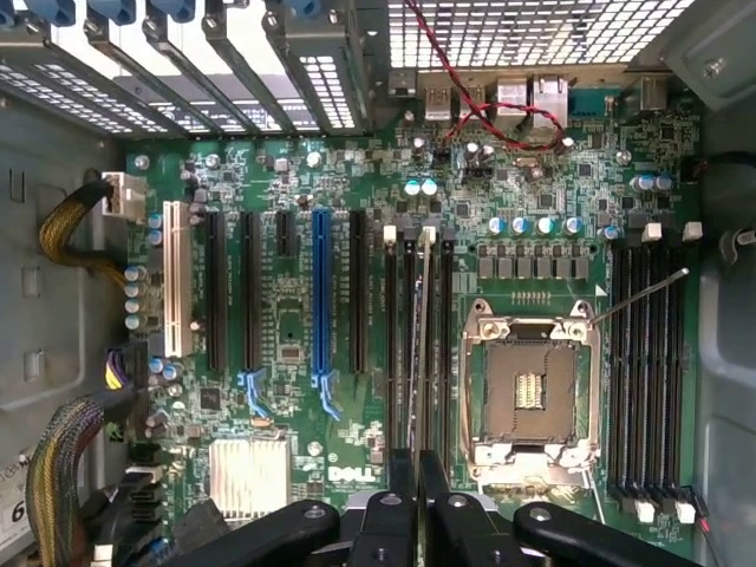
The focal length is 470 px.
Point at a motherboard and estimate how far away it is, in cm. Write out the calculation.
Location: (343, 301)
Edges: (127, 308), (696, 323)
Span in the image = √((696 - 127)² + (323 - 308)²) = 569 px
Physical span ≈ 31.9 cm
Distance = focal length × physical span / span in the image = 470 × 31.9 / 569 = 26.3 cm
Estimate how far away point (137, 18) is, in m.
0.153
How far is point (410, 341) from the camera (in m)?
0.262
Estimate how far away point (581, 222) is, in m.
0.250
